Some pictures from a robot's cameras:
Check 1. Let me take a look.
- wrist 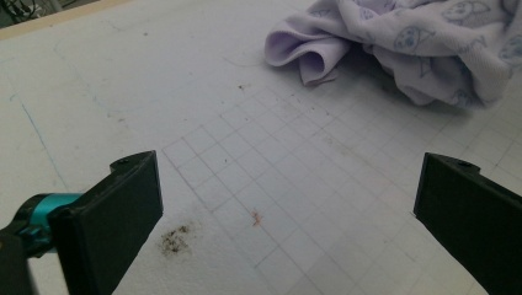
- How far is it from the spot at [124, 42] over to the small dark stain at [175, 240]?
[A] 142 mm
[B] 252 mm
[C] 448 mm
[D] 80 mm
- B
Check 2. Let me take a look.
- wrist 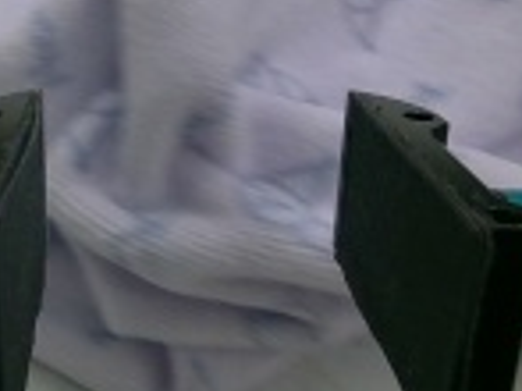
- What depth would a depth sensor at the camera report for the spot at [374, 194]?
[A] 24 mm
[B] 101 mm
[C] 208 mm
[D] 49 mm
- B
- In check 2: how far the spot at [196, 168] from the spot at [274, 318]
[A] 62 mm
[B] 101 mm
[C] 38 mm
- C
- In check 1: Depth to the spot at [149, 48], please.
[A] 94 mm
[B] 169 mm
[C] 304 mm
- C
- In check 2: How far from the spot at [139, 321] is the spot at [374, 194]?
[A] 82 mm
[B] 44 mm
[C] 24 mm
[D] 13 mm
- A
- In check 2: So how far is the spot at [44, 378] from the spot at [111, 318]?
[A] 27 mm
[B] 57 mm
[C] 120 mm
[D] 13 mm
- A
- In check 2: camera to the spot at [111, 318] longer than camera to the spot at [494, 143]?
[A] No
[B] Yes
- A
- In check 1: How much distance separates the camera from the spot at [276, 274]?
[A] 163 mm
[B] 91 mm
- A
